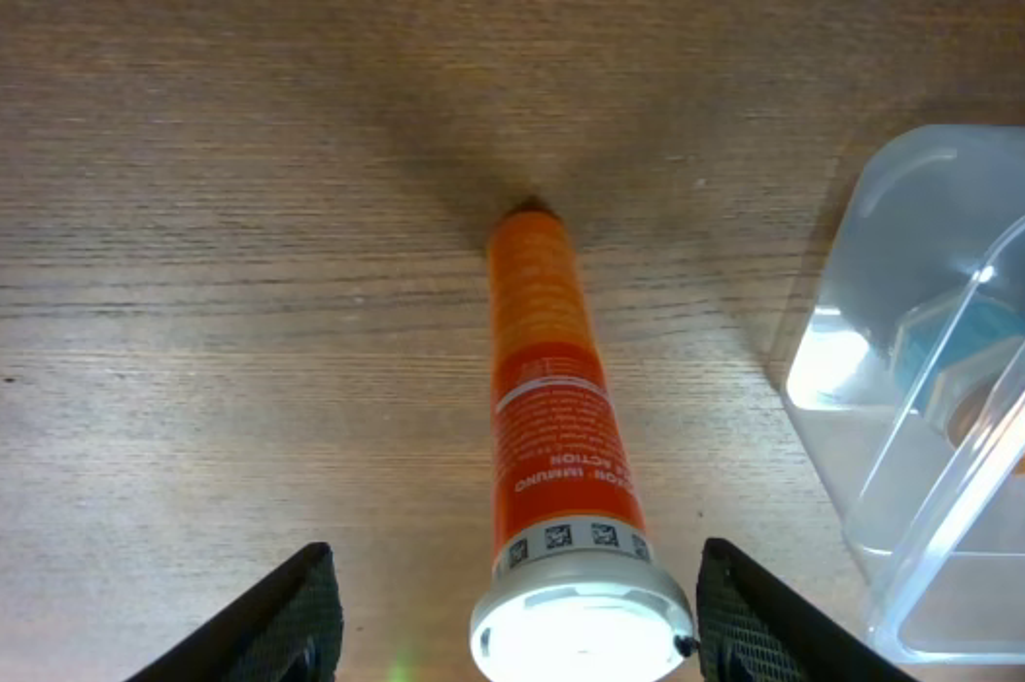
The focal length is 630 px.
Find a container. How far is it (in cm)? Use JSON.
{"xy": [990, 236], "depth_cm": 14.0}
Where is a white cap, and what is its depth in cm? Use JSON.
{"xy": [584, 622], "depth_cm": 9.1}
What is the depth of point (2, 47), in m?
0.172
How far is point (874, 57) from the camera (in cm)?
17.9
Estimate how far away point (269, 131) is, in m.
0.187
